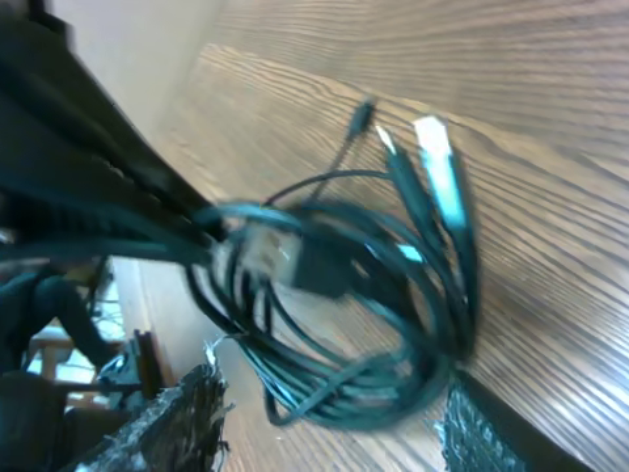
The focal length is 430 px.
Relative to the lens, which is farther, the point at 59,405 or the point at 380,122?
the point at 59,405

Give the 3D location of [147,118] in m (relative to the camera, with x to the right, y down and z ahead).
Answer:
(-0.321, -0.227, 0.839)

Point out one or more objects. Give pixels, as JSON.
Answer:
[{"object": "cables", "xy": [357, 289]}]

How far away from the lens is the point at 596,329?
6.86 inches

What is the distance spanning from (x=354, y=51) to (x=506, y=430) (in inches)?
15.15

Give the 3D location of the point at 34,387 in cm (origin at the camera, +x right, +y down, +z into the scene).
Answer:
(-22.4, 12.2, 35.3)

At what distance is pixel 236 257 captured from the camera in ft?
0.434

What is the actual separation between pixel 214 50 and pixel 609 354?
0.738 metres

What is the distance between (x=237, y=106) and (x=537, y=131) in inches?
16.76

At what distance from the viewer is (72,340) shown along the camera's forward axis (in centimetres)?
190.7

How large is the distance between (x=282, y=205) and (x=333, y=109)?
10.0 centimetres

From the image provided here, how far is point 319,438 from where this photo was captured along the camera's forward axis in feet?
0.902

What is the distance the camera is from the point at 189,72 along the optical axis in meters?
0.811

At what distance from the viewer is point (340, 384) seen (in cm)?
16.6

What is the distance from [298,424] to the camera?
294 millimetres

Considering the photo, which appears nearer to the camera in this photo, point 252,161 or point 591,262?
point 591,262

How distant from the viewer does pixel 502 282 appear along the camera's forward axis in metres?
0.213

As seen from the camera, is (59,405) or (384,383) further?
(59,405)
